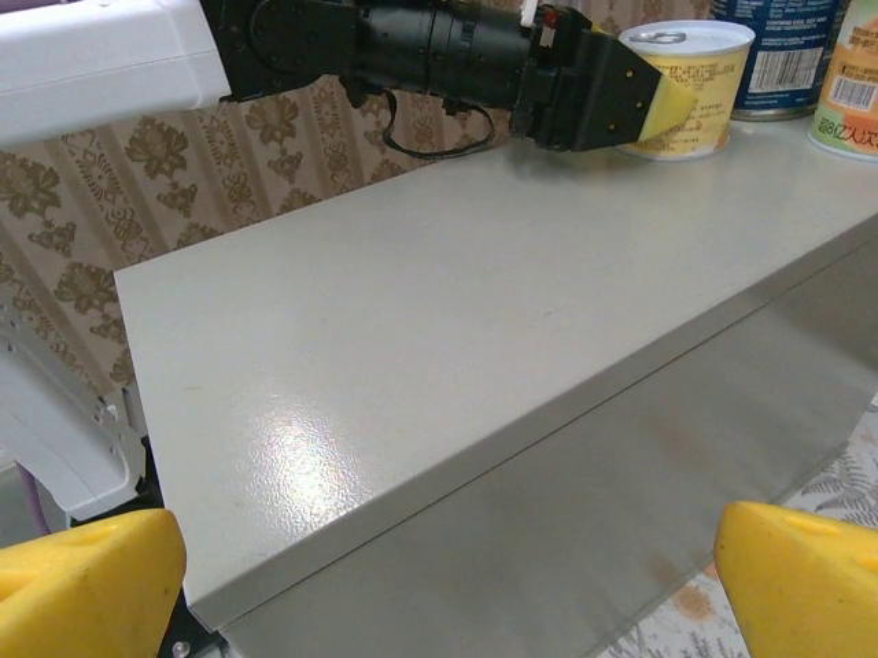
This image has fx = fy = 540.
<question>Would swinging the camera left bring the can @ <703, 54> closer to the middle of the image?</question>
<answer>no</answer>
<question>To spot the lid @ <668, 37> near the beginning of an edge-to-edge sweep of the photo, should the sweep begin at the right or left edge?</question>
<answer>right</answer>
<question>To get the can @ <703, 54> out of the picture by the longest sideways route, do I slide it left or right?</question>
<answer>left</answer>
